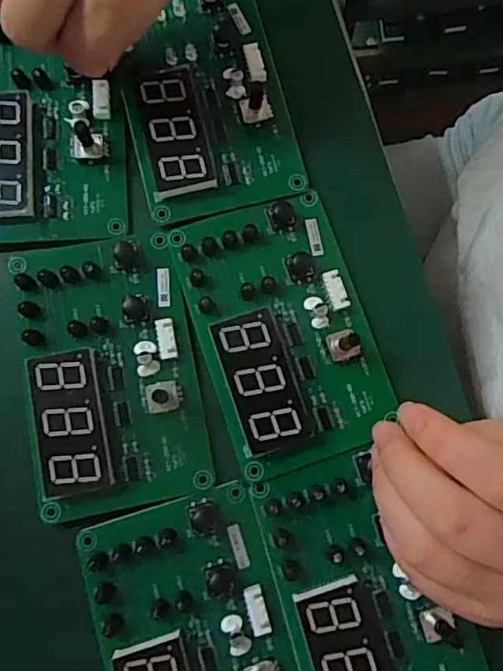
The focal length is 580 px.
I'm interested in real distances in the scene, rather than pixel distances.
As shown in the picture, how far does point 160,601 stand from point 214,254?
0.15 meters

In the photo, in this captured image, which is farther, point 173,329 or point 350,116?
point 350,116

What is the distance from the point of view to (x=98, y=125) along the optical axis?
0.27 metres

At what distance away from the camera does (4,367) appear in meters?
0.76

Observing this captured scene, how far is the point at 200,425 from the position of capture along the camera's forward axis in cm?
26.3

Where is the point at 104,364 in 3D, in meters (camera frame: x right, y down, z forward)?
(-0.067, 0.013, 0.263)

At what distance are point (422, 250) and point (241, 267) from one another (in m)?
0.20

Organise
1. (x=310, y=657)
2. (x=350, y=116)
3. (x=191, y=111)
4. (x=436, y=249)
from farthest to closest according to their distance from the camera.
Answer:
(x=436, y=249) > (x=350, y=116) > (x=191, y=111) > (x=310, y=657)

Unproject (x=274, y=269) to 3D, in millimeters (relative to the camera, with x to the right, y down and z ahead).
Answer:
(11, -31, 270)

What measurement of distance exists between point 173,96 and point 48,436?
0.17m

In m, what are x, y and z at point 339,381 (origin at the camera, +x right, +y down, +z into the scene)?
(0.040, 0.021, 0.264)

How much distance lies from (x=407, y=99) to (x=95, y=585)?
867mm

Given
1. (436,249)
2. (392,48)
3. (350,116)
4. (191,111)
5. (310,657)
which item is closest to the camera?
(310,657)

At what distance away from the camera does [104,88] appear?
27.4 cm

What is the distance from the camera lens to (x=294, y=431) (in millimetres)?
251

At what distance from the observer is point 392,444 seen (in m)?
0.22

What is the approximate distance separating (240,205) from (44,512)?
16.4 centimetres

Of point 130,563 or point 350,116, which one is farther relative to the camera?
point 350,116

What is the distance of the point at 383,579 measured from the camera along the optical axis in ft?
0.83

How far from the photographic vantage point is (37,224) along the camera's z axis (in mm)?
269

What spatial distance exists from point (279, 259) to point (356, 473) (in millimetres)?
103

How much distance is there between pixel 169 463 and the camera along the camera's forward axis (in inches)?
10.20
